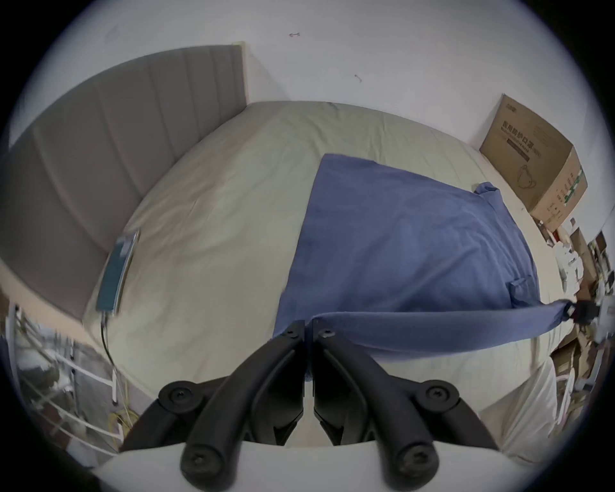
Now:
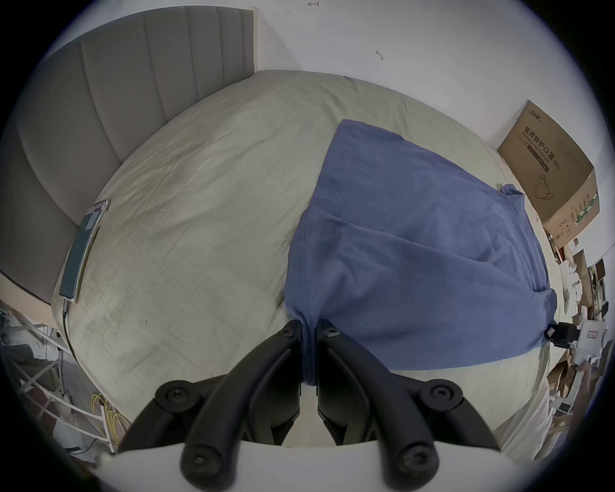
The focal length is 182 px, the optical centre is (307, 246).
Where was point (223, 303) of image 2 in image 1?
[247, 299]
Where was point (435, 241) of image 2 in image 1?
[399, 246]
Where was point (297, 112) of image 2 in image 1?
[288, 150]
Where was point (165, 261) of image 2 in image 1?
[201, 275]
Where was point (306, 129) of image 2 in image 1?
[296, 166]
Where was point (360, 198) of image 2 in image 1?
[338, 220]
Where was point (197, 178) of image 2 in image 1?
[216, 214]
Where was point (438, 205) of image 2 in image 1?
[404, 216]
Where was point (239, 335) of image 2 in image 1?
[259, 319]
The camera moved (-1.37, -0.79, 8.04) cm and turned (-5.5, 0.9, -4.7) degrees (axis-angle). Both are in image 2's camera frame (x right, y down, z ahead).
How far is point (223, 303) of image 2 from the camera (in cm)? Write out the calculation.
Match in image 1: (247, 299)
Lens distortion: too large to triangulate
Depth by eye ≈ 13.4 cm
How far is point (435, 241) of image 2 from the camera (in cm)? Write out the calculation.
Match in image 1: (399, 246)
Lens distortion: too large to triangulate
Depth by eye ≈ 18.8 cm
